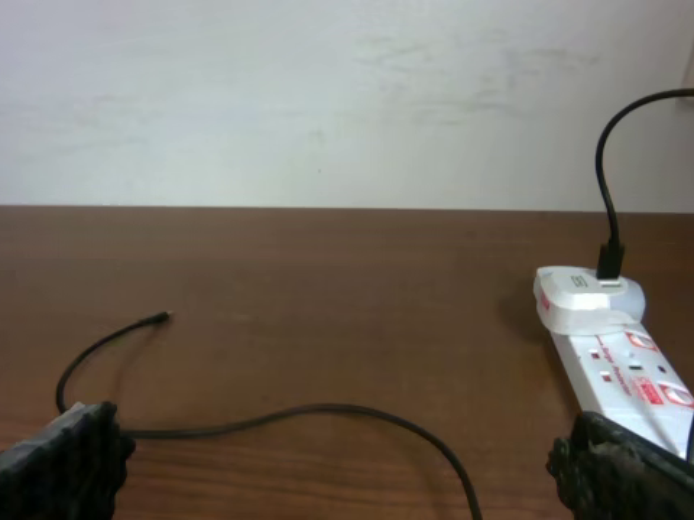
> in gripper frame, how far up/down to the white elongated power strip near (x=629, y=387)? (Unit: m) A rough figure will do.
0.13 m down.
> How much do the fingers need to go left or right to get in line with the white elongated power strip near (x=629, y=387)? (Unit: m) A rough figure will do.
0.18 m right.
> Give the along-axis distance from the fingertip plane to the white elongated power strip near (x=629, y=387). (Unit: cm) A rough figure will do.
17 cm.
